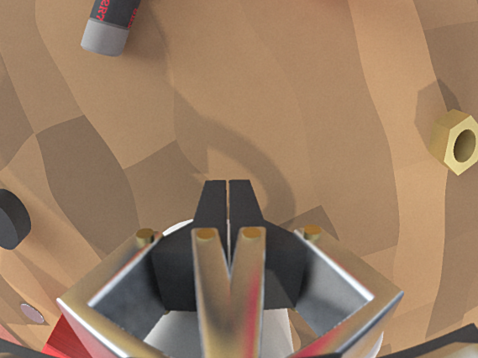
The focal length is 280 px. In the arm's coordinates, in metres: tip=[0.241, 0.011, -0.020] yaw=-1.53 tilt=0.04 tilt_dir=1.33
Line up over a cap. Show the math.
Cap: pixel (4, 218)
Spot straight below the gripper: (229, 185)
Error right in the image ~ -0.124 m
Error up in the image ~ -0.015 m
Image right, in the arm's axes = (cos(yaw), sin(yaw)) = (cos(-1.53), sin(-1.53)) = (0.041, -0.999)
Image up, in the arm's axes = (-sin(yaw), cos(yaw)) = (0.999, 0.041)
Move = error right * image right + error up * image up = -0.124 * (0.041, -0.999) + (-0.015) * (0.999, 0.041) = (-0.020, 0.123) m
Goal = tip + move = (0.241, 0.011) + (-0.020, 0.123) = (0.221, 0.134) m
Length of the move = sqrt((-0.020)**2 + 0.123**2) = 0.125 m
Lined up to begin with (within 0.02 m)? 0.125 >= 0.02, so no
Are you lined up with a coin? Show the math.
Coin: pixel (32, 313)
Spot straight below the gripper: (229, 185)
Error right in the image ~ -0.168 m
Error up in the image ~ -0.122 m
Image right, in the arm's axes = (cos(yaw), sin(yaw)) = (cos(-1.53), sin(-1.53)) = (0.041, -0.999)
Image up, in the arm's axes = (-sin(yaw), cos(yaw)) = (0.999, 0.041)
Move = error right * image right + error up * image up = -0.168 * (0.041, -0.999) + (-0.122) * (0.999, 0.041) = (-0.129, 0.163) m
Goal = tip + move = (0.241, 0.011) + (-0.129, 0.163) = (0.112, 0.174) m
Length of the move = sqrt((-0.129)**2 + 0.163**2) = 0.208 m
Lined up (within 0.02 m)? 0.208 >= 0.02, so no
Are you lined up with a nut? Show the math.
Nut: pixel (464, 143)
Spot straight below the gripper: (229, 185)
Error right in the image ~ 0.118 m
Error up in the image ~ 0.023 m
Image right, in the arm's axes = (cos(yaw), sin(yaw)) = (cos(-1.53), sin(-1.53)) = (0.041, -0.999)
Image up, in the arm's axes = (-sin(yaw), cos(yaw)) = (0.999, 0.041)
Move = error right * image right + error up * image up = 0.118 * (0.041, -0.999) + 0.023 * (0.999, 0.041) = (0.028, -0.117) m
Goal = tip + move = (0.241, 0.011) + (0.028, -0.117) = (0.269, -0.106) m
Length of the move = sqrt(0.028**2 + (-0.117)**2) = 0.120 m
Lined up (within 0.02 m)? 0.120 >= 0.02, so no
